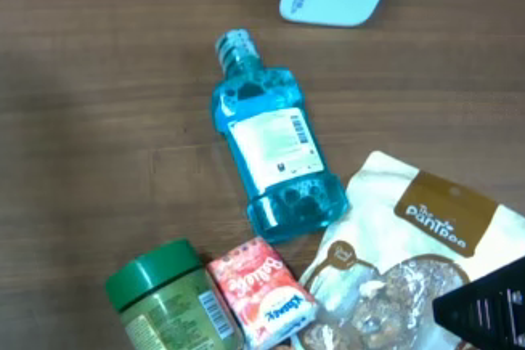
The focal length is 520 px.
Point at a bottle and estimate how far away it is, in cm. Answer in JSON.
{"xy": [293, 188], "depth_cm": 39.9}
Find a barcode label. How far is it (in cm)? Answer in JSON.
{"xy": [207, 296], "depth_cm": 33.8}
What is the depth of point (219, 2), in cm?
47.3
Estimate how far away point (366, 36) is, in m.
0.495
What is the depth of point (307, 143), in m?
0.415
